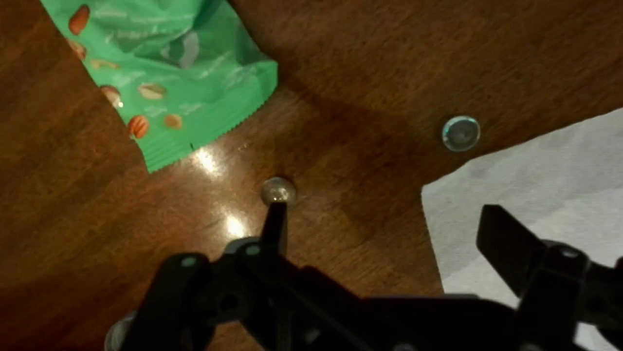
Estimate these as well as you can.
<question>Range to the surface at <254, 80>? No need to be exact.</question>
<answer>161 mm</answer>
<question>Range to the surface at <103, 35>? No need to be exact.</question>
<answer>143 mm</answer>
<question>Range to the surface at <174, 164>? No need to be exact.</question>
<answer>191 mm</answer>
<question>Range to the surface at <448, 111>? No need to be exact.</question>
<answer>189 mm</answer>
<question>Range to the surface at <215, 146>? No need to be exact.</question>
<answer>189 mm</answer>
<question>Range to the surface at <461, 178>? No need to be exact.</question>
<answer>197 mm</answer>
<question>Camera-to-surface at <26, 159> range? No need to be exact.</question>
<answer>187 mm</answer>
